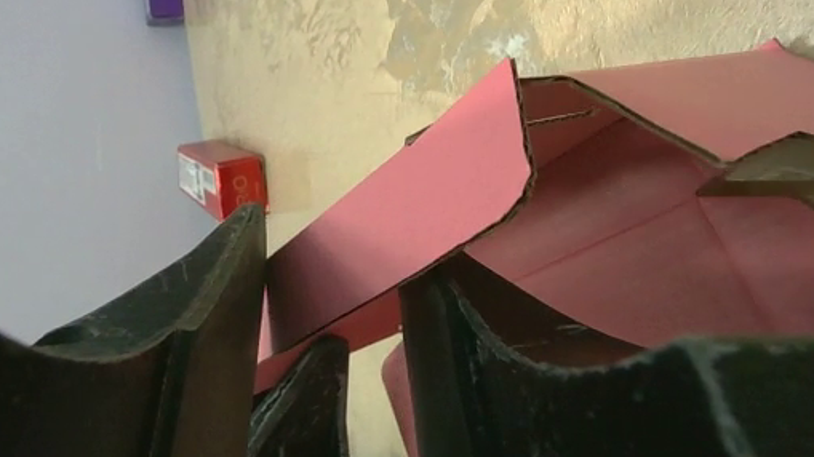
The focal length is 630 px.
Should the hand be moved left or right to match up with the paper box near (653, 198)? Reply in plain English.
Right, judging by the image.

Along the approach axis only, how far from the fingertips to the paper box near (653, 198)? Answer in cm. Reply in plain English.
Around 0.8 centimetres to go.

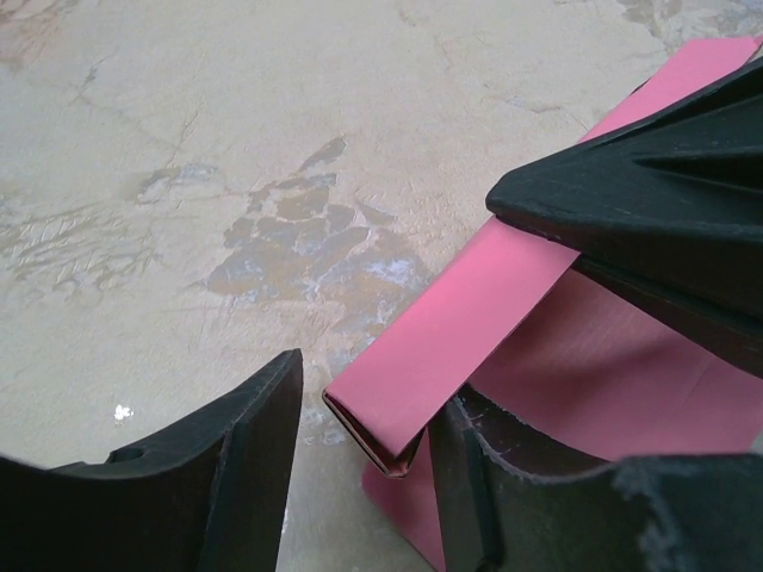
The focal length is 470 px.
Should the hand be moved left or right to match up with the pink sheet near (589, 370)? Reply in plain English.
Right, judging by the image.

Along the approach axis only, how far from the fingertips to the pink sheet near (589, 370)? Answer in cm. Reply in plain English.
Around 2.2 centimetres to go.

